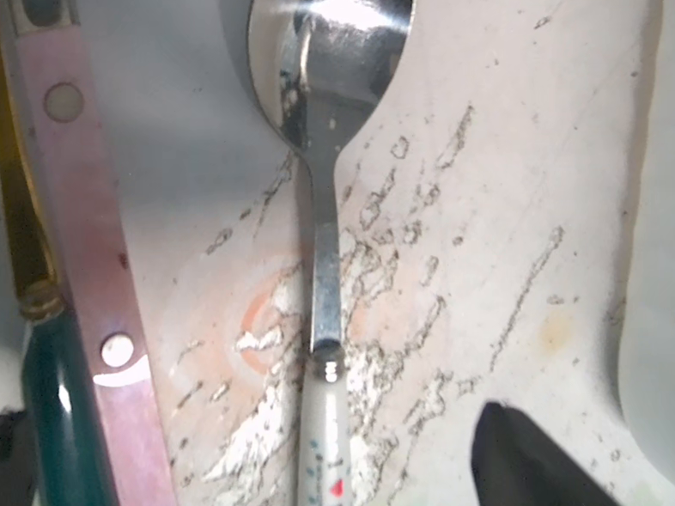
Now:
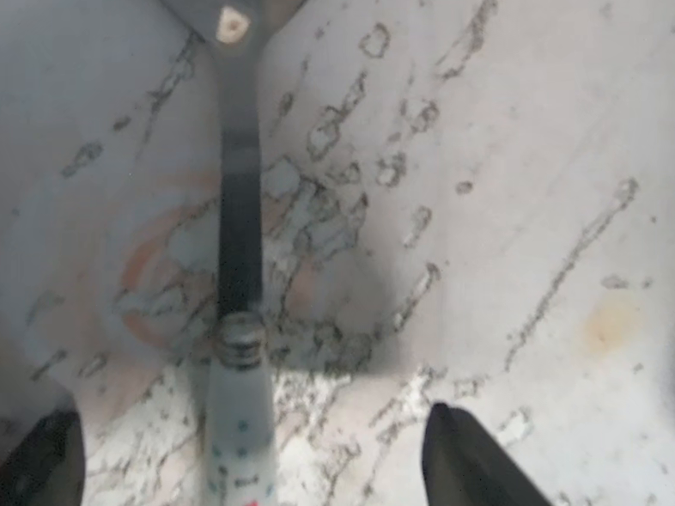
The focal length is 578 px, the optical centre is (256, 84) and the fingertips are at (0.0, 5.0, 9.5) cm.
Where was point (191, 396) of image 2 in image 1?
[285, 410]
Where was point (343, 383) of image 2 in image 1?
[385, 390]
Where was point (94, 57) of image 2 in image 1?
[229, 171]
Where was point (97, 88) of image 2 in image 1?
[231, 191]
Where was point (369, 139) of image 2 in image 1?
[398, 212]
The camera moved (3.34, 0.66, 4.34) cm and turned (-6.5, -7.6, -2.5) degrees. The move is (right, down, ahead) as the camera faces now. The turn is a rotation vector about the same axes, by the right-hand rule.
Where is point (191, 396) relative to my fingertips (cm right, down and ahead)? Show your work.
In image 1: (285, 410)
Lens distortion: small
Corrected for the turn = (285, 410) rotated by (6.5, 7.6, 2.5) degrees = (347, 335)
Disparity in x = 347 - 191 = 156 px
Pixels from centre = 347 - 256 = 91 px
Depth = (focal length * move right - pixels from centre * move ahead) / disparity = (578 * 3.34 - 91 * 4.34) / 156 = (1930.52 - 394.94) / 156 = 1535.58 / 156 = 9.8 cm
Right of the camera: about -1.1 cm
Down from the camera: about 5.0 cm
Offset = (right, down, depth) - fingertips = (-1.1, 5.0, 9.8) - (0.0, 5.0, 9.5) = (-1.1, 0.0, 0.3) cm
Between the fingers? yes
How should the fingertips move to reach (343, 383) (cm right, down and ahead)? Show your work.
In image 1: (385, 390)
Lens distortion: small
Corrected for the turn = (385, 390) rotated by (6.5, 7.6, 2.5) degrees = (447, 327)
Disparity in x = 447 - 343 = 104 px
Pixels from centre = 447 - 256 = 191 px
Depth = (focal length * move right - pixels from centre * move ahead) / disparity = (578 * 3.34 - 191 * 4.34) / 104 = (1930.52 - 828.94) / 104 = 1101.58 / 104 = 10.6 cm
Right of the camera: about 1.6 cm
Down from the camera: about 5.1 cm
Offset = (right, down, depth) - fingertips = (1.6, 5.1, 10.6) - (0.0, 5.0, 9.5) = (1.6, 0.1, 1.1) cm
Between the fingers? maybe
